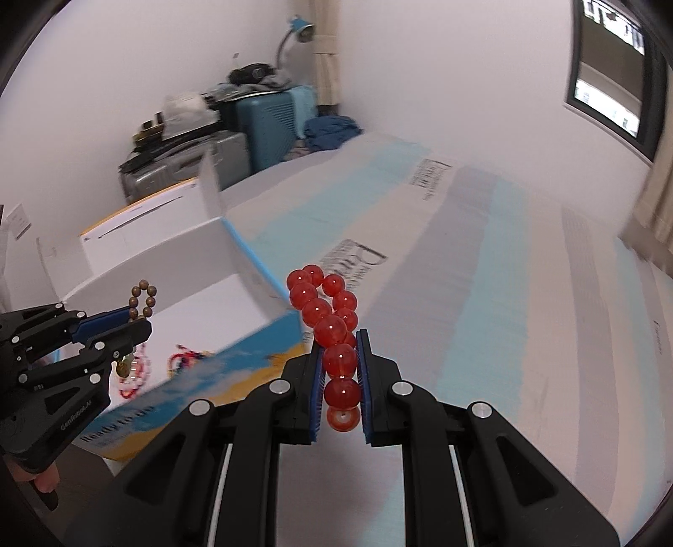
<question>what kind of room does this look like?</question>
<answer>A bedroom</answer>
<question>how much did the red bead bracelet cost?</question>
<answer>Can't tell from the photo</answer>
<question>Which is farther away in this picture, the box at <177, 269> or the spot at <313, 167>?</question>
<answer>The spot at <313, 167>.</answer>
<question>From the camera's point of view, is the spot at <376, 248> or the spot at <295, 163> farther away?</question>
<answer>The spot at <295, 163>.</answer>
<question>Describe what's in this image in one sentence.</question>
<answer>A black gripper holds a string of red beads over a striped bedspread, while a second gripper at left holds a brown beaded bracelet by an open box with more beaded items inside, and luggage sits in the background.</answer>
